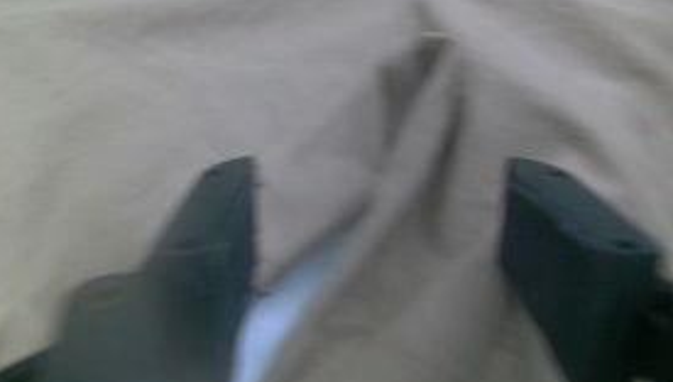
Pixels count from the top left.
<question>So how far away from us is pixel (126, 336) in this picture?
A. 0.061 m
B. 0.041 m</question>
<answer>A</answer>
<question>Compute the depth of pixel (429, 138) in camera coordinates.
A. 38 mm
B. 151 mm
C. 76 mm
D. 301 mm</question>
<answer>B</answer>
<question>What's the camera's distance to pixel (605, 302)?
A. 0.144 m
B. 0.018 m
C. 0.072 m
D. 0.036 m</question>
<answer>C</answer>
